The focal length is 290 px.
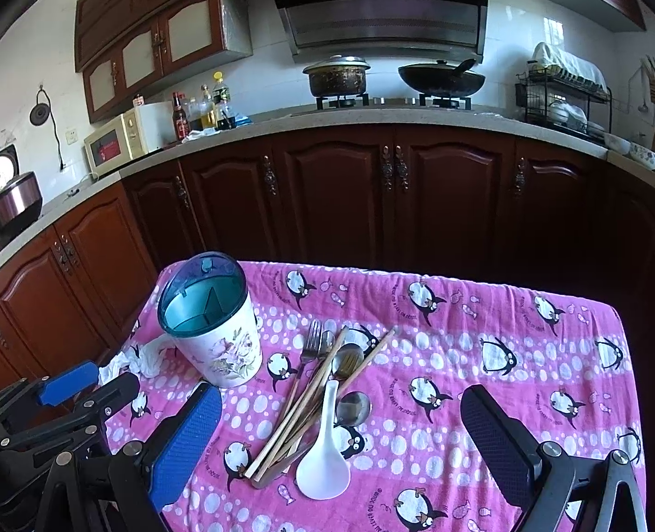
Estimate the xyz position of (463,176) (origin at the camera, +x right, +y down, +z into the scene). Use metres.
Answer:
(0.422, -0.296, 0.806)

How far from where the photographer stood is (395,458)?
0.232 m

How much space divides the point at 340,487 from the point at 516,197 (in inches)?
37.44

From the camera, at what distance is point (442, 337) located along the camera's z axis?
35.1 centimetres

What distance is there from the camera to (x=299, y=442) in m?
0.263

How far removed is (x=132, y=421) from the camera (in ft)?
0.930

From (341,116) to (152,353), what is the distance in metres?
0.774

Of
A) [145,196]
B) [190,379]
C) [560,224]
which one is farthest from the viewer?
[145,196]

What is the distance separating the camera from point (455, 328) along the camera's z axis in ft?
1.144

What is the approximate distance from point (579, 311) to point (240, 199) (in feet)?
3.425

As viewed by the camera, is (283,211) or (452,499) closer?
(452,499)

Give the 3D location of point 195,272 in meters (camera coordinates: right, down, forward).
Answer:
(-0.175, 0.004, 0.354)

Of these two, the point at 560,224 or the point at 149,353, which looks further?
the point at 560,224

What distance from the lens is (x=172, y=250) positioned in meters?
1.217

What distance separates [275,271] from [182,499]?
359 millimetres

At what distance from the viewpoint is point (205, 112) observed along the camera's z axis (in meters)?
1.122

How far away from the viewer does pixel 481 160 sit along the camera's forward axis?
761mm

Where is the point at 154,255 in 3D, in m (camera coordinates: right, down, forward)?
(-0.870, -0.081, 1.260)

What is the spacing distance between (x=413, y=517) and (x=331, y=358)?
0.217m

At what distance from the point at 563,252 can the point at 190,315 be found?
1.175 m

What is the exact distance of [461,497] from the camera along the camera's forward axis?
17.8 centimetres

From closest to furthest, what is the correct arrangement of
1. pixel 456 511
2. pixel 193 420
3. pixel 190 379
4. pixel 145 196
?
pixel 193 420, pixel 456 511, pixel 190 379, pixel 145 196
